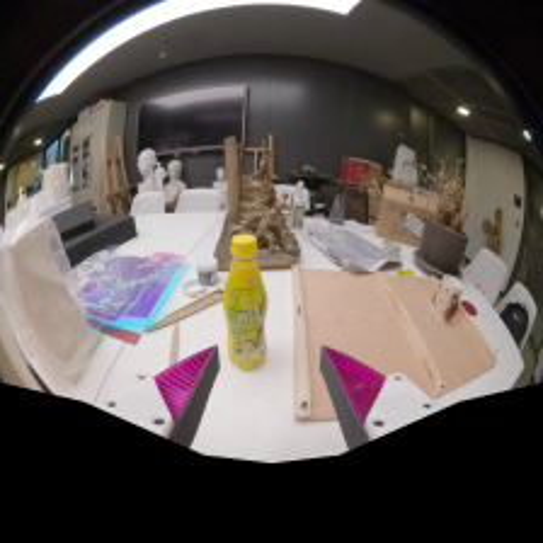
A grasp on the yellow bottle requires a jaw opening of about 53 millimeters.
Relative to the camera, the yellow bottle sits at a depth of 264 millimeters.
